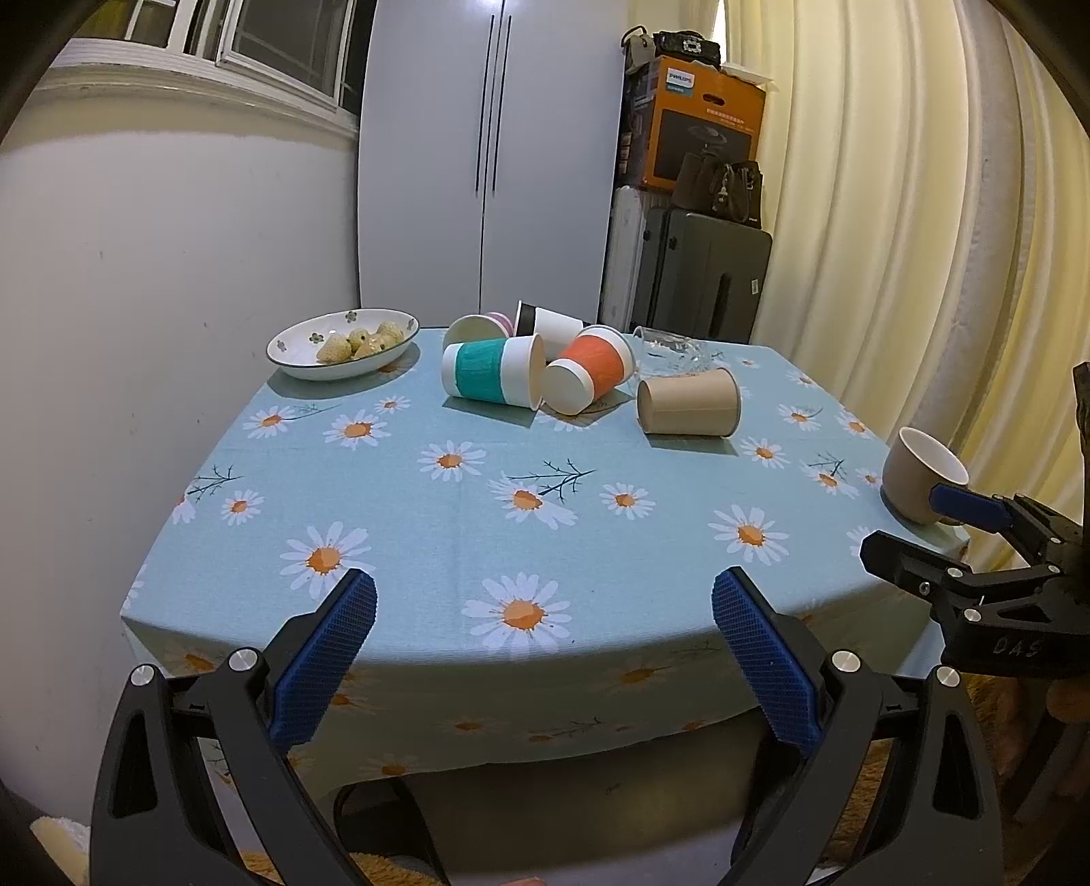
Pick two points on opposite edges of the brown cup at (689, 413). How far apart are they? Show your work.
True span ≈ 5.5 cm
Opposite edges: (689, 375), (689, 435)
Apparent span = 435 − 375 = 60 px
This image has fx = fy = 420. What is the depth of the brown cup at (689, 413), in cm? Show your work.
Depth = focal length × true span ÷ apparent span = 420 × 5.5 ÷ 60 = 38.5 cm
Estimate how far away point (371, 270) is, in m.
1.45
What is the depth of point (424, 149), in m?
1.21
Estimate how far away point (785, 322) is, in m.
1.16
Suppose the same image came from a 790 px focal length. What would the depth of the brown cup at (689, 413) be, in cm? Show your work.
Depth = focal length × true span ÷ apparent span = 790 × 5.5 ÷ 60 = 72.4 cm
